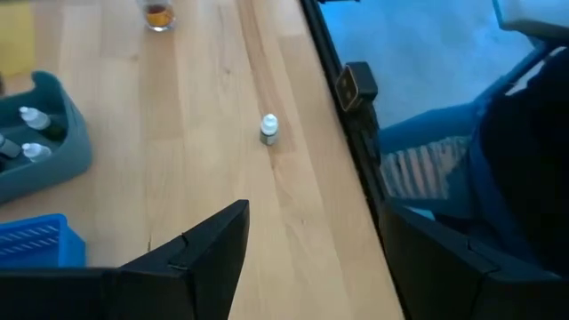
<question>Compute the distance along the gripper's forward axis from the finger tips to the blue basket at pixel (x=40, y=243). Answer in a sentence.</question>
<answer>The blue basket at pixel (x=40, y=243) lies ahead of the gripper tips, along the gripper axis, by 11.8cm.</answer>
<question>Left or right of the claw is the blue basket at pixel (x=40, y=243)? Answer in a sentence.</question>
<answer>For alignment with the blue basket at pixel (x=40, y=243), the direction of travel is left.</answer>
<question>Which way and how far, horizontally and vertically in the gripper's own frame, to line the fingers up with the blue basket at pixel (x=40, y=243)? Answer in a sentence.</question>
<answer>In gripper coordinates, pointing the fingers straight at the blue basket at pixel (x=40, y=243) calls for a shift of 23.2cm left and 10.0cm down.</answer>
